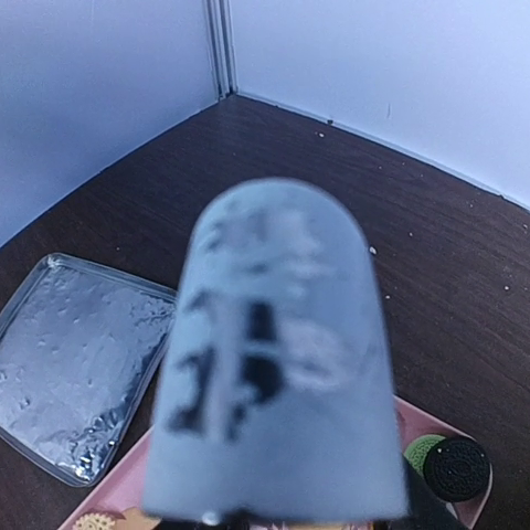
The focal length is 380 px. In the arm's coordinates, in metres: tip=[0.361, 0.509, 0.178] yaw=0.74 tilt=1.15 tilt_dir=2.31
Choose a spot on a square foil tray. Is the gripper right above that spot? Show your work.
Square foil tray: pixel (56, 378)
Going straight down, the gripper lands at: (308, 508)
Gap right in the image ≈ -0.213 m
Gap up in the image ≈ 0.083 m
Image right, in the arm's axes = (cos(yaw), sin(yaw)) = (cos(0.74), sin(0.74)) = (0.738, 0.674)
Image up, in the arm's axes = (-sin(yaw), cos(yaw)) = (-0.674, 0.738)
Move = gap right × image right + gap up × image up = -0.213 × (0.738, 0.674) + 0.083 × (-0.674, 0.738) = (-0.213, -0.082) m
Target = tip + move = (0.361, 0.509) + (-0.213, -0.082) = (0.148, 0.427) m
Length of the move = √((-0.213)² + (-0.082)²) = 0.228 m
Lined up (within 0.02 m)? 0.228 ≥ 0.02, so no
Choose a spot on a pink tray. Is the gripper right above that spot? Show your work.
Pink tray: pixel (117, 494)
Going straight down, the gripper lands at: (308, 508)
Gap right in the image ≈ -0.134 m
Gap up in the image ≈ -0.003 m
Image right, in the arm's axes = (cos(yaw), sin(yaw)) = (cos(0.74), sin(0.74)) = (0.738, 0.674)
Image up, in the arm's axes = (-sin(yaw), cos(yaw)) = (-0.674, 0.738)
Move = gap right × image right + gap up × image up = -0.134 × (0.738, 0.674) + (-0.003) × (-0.674, 0.738) = (-0.097, -0.093) m
Target = tip + move = (0.361, 0.509) + (-0.097, -0.093) = (0.264, 0.416) m
Length of the move = √((-0.097)² + (-0.093)²) = 0.134 m
Lined up (within 0.02 m)? 0.134 ≥ 0.02, so no
